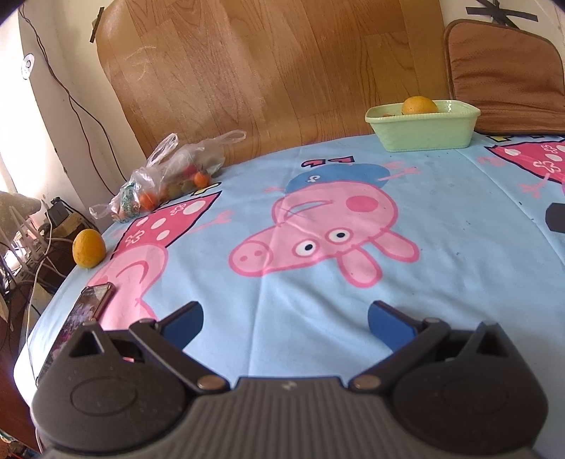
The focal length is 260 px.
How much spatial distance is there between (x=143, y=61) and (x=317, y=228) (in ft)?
1.849

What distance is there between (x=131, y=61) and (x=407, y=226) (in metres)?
0.653

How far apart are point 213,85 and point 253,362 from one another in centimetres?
53.0

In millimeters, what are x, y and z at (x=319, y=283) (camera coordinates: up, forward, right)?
(-28, 180, 21)

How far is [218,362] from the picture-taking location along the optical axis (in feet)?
0.499

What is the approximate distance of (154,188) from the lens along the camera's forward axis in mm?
426

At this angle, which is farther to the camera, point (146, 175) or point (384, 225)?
point (146, 175)

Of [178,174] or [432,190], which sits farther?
[178,174]

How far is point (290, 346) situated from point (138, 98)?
0.640 meters

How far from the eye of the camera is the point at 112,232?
421 millimetres

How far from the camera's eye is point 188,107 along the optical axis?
0.499 m

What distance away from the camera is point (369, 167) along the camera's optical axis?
0.305 meters

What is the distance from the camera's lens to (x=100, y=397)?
4.3 cm

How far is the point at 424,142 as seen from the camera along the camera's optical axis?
0.299 metres

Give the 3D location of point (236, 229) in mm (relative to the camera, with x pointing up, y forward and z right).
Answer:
(15, 278, -56)

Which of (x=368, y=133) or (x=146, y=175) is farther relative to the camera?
(x=368, y=133)

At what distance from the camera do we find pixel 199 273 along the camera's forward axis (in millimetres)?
231

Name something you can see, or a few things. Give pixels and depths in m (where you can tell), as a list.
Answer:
- brown cushion (501,71)
- phone (93,300): 0.238 m
- wood-grain board (283,71): 0.428 m
- cartoon-print sheet (441,219): 0.189 m
